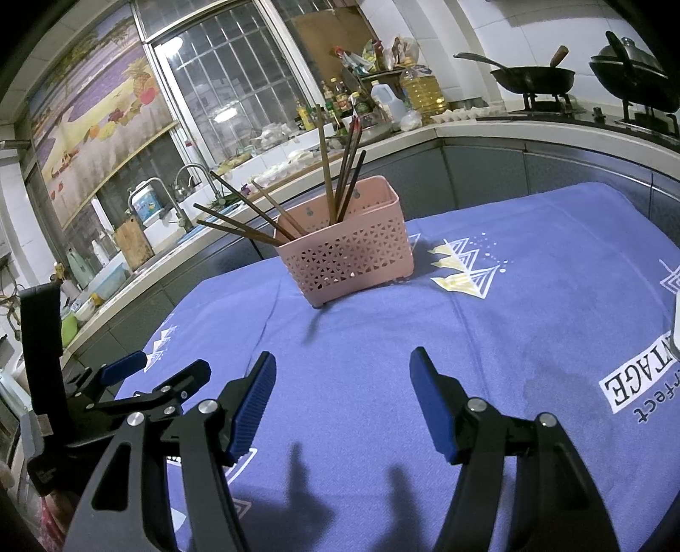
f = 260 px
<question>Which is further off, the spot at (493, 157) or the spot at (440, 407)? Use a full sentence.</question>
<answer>Depth comparison of the spot at (493, 157) and the spot at (440, 407): the farther is the spot at (493, 157).</answer>
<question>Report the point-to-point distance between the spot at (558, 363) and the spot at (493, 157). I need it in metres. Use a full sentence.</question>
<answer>The distance from the spot at (558, 363) to the spot at (493, 157) is 0.699 meters.</answer>
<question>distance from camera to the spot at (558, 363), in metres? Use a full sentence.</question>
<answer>The camera is separated from the spot at (558, 363) by 0.163 meters.</answer>
